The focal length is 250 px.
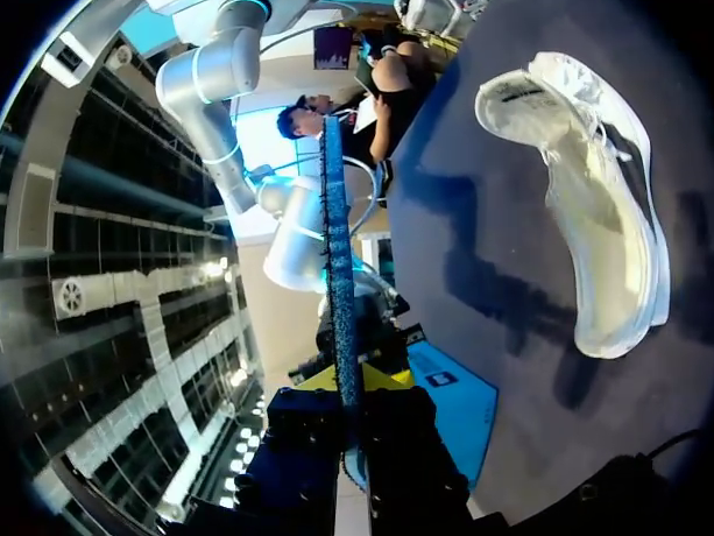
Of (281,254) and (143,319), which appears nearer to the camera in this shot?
(281,254)

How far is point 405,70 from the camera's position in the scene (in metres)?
0.866

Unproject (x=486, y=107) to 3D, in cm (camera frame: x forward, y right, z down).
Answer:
(12.0, 8.6, -10.5)

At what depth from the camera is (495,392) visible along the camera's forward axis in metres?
0.351

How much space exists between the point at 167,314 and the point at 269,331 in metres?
3.534

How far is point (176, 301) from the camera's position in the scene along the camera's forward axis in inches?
174.83

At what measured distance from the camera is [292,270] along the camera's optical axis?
1.186 ft

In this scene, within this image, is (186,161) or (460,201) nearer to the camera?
(460,201)

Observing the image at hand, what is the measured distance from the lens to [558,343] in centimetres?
22.8

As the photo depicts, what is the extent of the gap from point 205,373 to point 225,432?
168.2 cm

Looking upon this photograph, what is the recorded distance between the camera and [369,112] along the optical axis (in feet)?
3.752

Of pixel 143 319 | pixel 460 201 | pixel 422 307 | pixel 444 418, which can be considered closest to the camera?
pixel 444 418

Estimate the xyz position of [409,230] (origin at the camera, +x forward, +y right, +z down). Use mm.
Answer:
(781, 170, -123)

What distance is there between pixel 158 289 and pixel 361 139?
5115mm

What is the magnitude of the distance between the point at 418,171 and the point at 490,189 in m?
0.322

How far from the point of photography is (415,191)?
0.694 meters

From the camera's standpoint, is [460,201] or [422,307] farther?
[422,307]

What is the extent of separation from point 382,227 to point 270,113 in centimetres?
140.2

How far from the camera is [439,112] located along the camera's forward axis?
1.492 feet

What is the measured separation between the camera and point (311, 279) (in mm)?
370

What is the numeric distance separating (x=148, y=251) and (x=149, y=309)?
1.206m

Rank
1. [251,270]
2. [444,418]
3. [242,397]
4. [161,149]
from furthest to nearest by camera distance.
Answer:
[242,397], [161,149], [251,270], [444,418]

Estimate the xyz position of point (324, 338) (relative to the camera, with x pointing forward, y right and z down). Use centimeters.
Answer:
(23.1, -3.1, 6.8)
